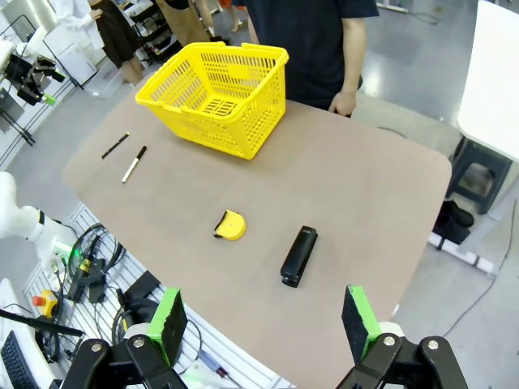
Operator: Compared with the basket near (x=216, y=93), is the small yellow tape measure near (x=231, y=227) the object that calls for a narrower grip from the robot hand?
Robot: yes
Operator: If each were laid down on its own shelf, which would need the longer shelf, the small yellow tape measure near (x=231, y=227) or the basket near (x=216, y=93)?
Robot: the basket
